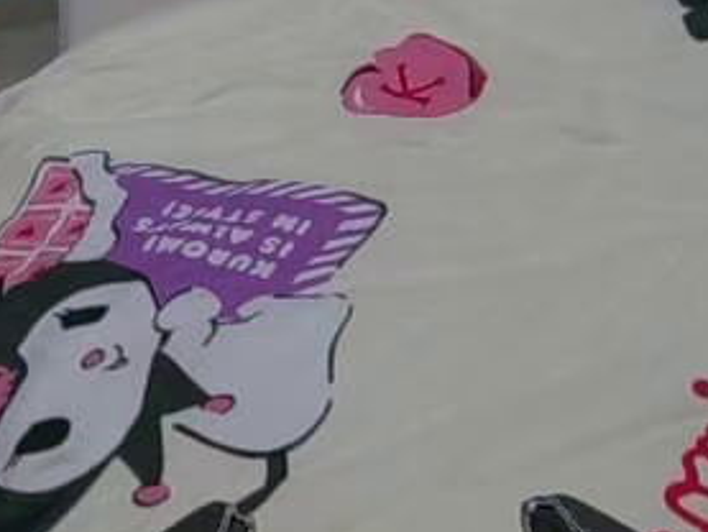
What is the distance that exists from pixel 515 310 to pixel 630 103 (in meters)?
0.152

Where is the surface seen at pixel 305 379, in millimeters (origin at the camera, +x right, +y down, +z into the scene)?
(-16, 38, 344)

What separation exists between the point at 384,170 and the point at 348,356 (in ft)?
0.395

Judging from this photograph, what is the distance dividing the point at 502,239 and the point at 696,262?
70 mm

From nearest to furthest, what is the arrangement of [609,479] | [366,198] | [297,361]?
[609,479] → [297,361] → [366,198]

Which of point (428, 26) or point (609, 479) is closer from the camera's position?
point (609, 479)

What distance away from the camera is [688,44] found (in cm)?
50.4

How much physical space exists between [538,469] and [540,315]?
7.2cm

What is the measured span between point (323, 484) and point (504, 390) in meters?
0.067

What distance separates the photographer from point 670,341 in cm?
34.3

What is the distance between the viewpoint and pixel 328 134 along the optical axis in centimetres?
47.9

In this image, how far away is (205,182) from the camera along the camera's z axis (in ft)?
1.508

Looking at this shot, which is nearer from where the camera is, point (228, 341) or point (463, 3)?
point (228, 341)

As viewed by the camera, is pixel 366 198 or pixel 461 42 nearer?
pixel 366 198

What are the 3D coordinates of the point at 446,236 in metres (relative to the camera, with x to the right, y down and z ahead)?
(0.035, -0.010, 0.404)

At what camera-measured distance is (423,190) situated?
0.432 meters

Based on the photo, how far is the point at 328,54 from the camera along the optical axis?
53.9 centimetres

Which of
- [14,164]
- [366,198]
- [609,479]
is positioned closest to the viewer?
[609,479]

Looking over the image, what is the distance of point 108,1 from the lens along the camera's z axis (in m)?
0.763

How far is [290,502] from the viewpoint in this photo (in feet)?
0.995

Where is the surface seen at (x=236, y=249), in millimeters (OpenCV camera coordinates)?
(-45, -6, 411)

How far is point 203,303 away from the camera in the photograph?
15.32 inches

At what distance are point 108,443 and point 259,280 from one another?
9.1 centimetres
